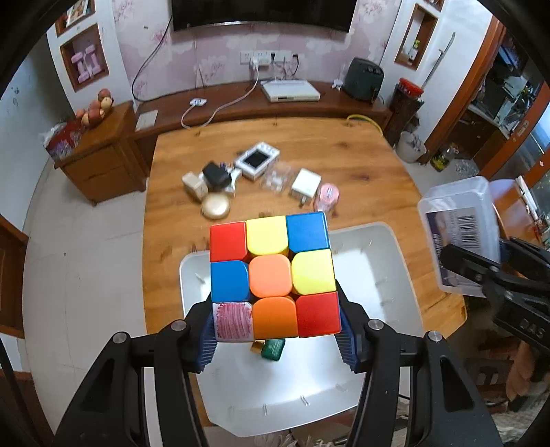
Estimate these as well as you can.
the spot at pixel column 306, row 406–the spot at pixel column 370, row 277 distance (cm): 24
depth to the spot at pixel column 375, row 233 (cm): 31
range to the spot at pixel column 336, row 298 (cm): 7
spatial distance the spot at pixel column 375, row 285 to the spot at pixel column 375, row 233 (cm): 9
foreground pick, the spot at pixel column 227, row 240 vs the spot at pixel column 306, row 406: spot at pixel column 227, row 240
the spot at pixel column 375, row 285 camera range (cm): 33
